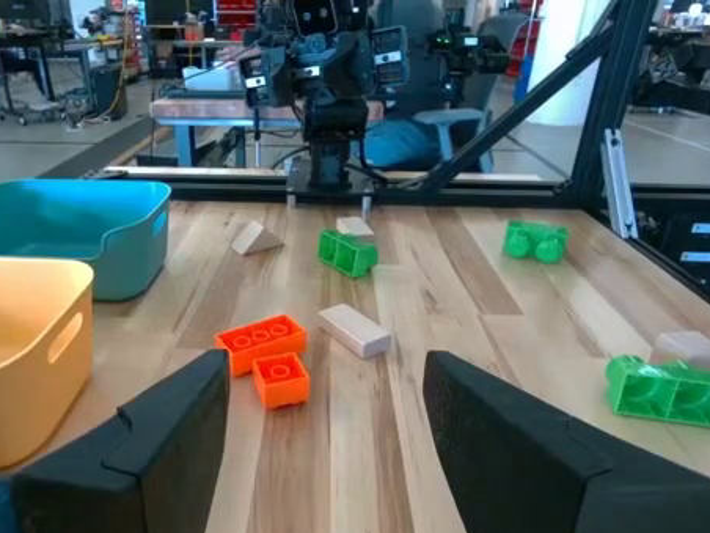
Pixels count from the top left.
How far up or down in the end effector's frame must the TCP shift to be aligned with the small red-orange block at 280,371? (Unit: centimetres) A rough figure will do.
12 centimetres down
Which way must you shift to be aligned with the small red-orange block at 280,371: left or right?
left
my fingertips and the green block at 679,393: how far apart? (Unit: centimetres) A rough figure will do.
34 centimetres
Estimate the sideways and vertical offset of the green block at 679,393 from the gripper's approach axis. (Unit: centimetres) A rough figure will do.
25 centimetres right, 12 centimetres down
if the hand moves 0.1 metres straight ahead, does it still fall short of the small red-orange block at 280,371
yes
